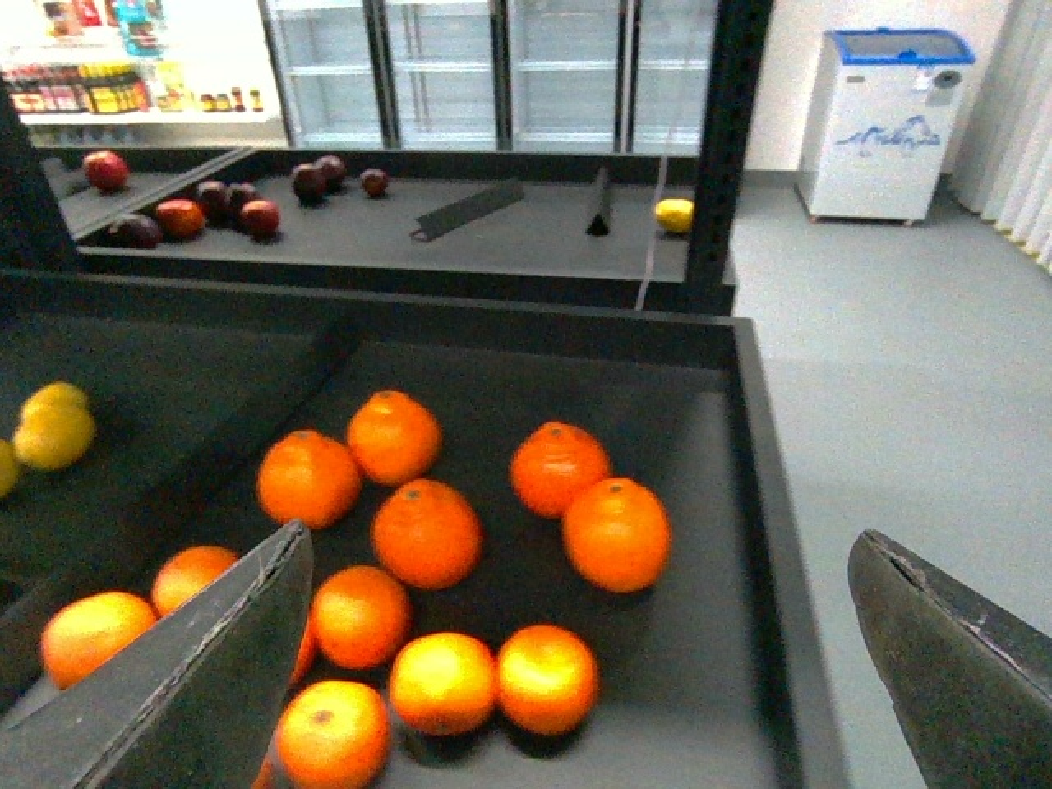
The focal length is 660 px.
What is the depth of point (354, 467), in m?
0.660
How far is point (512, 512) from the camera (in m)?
0.653
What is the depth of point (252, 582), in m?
0.082
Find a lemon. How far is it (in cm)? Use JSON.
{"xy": [53, 436], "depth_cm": 71.5}
